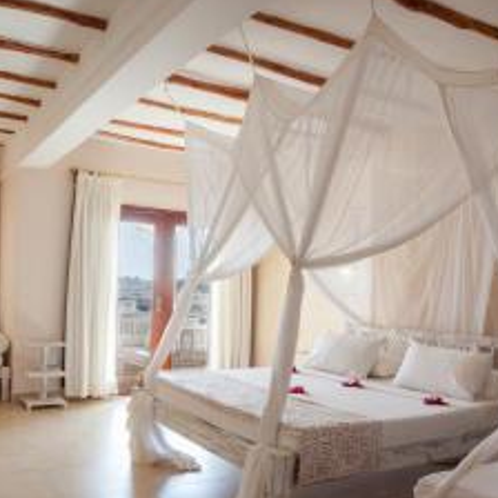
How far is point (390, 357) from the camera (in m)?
4.34
